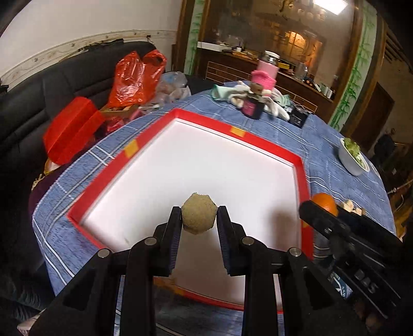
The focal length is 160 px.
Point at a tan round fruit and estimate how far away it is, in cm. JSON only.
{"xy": [199, 214], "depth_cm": 11.0}
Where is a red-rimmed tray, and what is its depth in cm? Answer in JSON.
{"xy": [196, 115], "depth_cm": 28.8}
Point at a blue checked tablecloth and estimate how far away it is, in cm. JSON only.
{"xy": [296, 129], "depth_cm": 38.0}
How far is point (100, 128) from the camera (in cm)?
64.2
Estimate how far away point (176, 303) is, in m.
0.106
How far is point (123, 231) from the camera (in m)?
0.147
